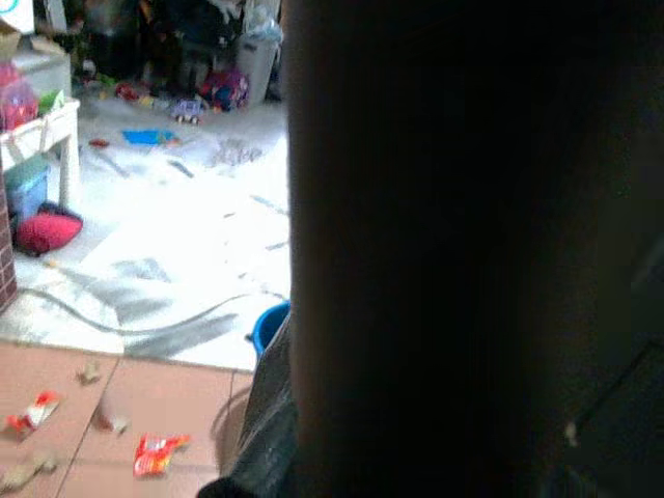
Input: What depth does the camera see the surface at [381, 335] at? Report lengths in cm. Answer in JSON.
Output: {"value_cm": 7.1}
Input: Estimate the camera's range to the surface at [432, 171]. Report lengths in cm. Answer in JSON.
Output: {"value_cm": 6.5}
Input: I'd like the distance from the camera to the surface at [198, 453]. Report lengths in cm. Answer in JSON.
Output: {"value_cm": 89.6}
